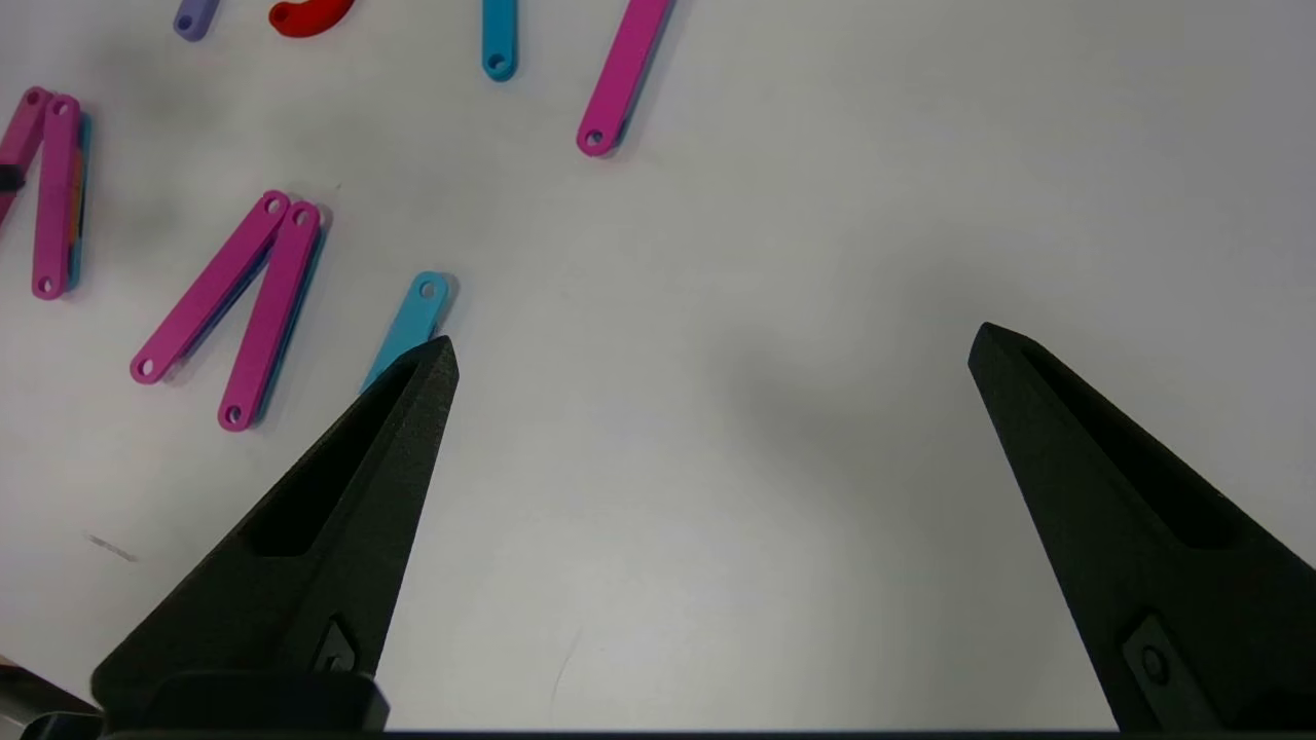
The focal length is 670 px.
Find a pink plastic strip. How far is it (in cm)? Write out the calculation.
Position in the image: (234, 260)
Opposite edges: (139, 381), (286, 196)
Apparent size = √((286 − 139)² + (381 − 196)²) = 236 px
Real size ≈ 13.0 cm
Depth = focal length × real size ÷ apparent size = 670 × 13.0 ÷ 236 = 36.9 cm
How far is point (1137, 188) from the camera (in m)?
0.312
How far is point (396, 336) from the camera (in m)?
0.342
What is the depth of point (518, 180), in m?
0.361
